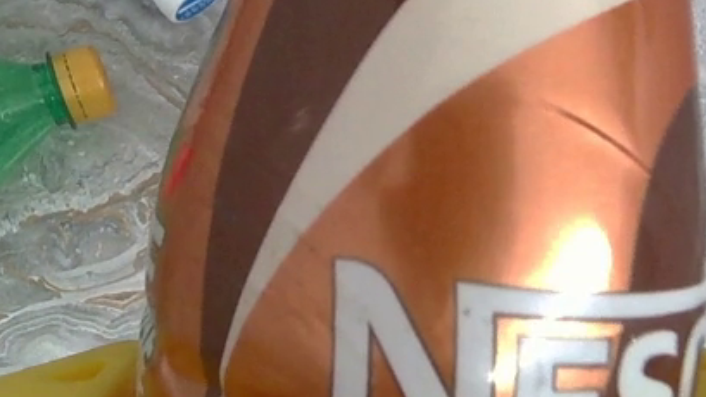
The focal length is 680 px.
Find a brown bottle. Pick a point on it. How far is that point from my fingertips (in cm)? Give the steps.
Where the fingertips would meet: at (370, 373), depth: about 9.3 cm
Brown bottle: at (427, 277), depth: about 5.4 cm
Forward = object depth - fingertip depth = 5.4 - 9.3 = -3.9 cm
Right of the fingertips: about 0.4 cm
Down from the fingertips: about -2.2 cm
Total distance = sqrt(forward^2 + right^2 + down^2) = sqrt((-3.9)^2 + 0.4^2 + (-2.2)^2) = 4.5 cm
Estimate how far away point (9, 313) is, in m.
0.274
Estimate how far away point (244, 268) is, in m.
0.060
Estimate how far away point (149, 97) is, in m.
0.309
